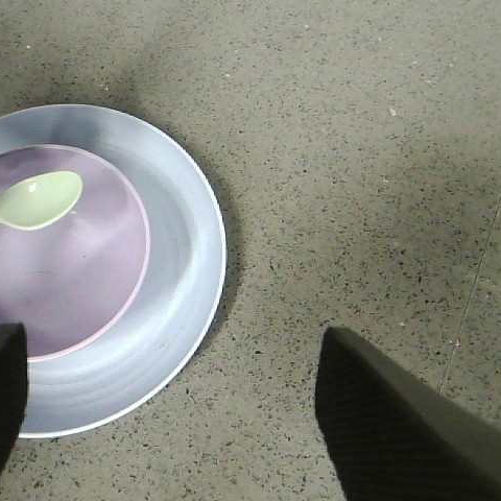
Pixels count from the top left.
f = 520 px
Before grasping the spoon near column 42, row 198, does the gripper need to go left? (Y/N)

Y

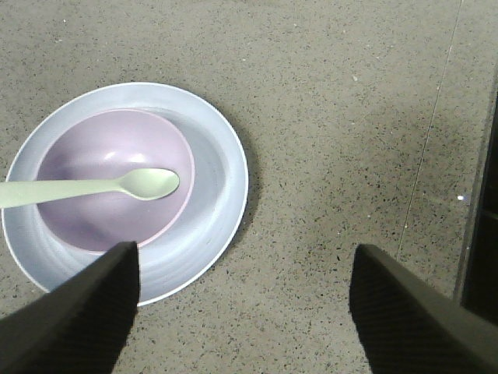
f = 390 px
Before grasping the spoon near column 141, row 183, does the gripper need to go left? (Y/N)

Y

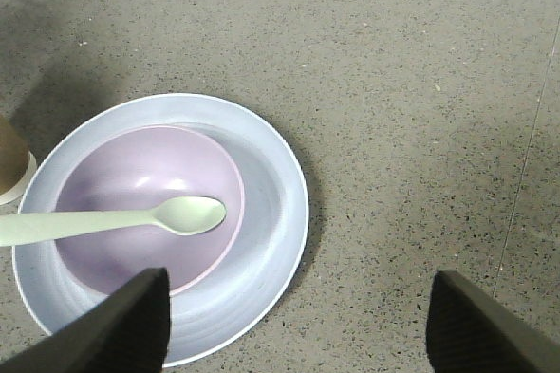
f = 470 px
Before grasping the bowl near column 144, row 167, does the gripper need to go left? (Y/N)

Y

